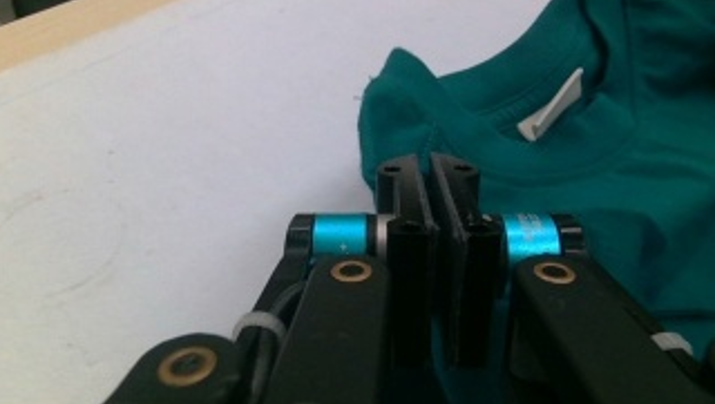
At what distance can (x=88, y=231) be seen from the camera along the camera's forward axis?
19.7 centimetres

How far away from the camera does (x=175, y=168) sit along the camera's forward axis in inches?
8.57

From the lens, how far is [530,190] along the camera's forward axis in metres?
0.18

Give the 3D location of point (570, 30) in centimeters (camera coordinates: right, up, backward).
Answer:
(8.9, 7.2, -19.7)

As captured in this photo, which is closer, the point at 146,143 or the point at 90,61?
the point at 146,143

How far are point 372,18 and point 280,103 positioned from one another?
0.09m

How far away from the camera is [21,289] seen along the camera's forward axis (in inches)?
7.15

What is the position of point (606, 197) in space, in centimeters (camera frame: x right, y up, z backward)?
(9.3, 0.2, -17.6)

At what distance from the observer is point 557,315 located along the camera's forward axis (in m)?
0.06

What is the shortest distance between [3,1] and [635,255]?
1866 millimetres

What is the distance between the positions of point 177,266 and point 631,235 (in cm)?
16.6

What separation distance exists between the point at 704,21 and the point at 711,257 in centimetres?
10.0

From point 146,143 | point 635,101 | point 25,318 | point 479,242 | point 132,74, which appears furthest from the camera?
point 132,74

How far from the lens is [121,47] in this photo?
271 mm

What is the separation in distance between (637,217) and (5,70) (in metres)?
0.31

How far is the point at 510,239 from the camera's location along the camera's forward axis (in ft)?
0.29

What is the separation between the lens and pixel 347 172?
0.715 feet

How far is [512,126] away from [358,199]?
0.232 feet

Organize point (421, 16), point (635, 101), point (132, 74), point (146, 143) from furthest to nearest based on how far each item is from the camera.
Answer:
1. point (421, 16)
2. point (132, 74)
3. point (146, 143)
4. point (635, 101)

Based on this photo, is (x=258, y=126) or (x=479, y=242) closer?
(x=479, y=242)

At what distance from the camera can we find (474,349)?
90 millimetres

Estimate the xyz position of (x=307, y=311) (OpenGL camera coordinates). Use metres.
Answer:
(-0.007, -0.015, -0.067)
